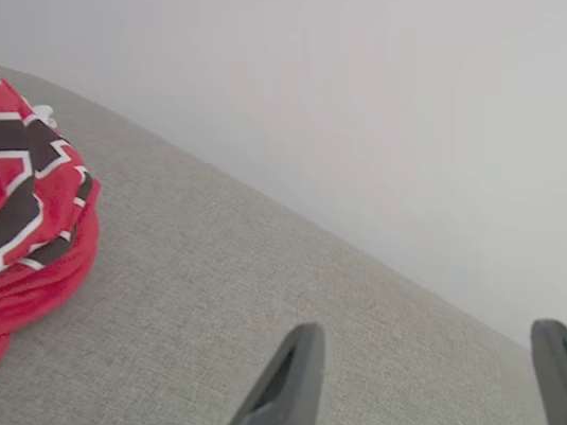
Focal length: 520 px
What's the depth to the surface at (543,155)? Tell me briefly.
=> About 516 mm from the camera.
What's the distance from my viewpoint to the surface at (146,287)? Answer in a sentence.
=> Its depth is about 308 mm.
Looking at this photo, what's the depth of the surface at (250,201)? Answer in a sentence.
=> I'd estimate 435 mm.
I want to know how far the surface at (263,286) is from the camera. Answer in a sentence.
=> Its depth is about 346 mm.
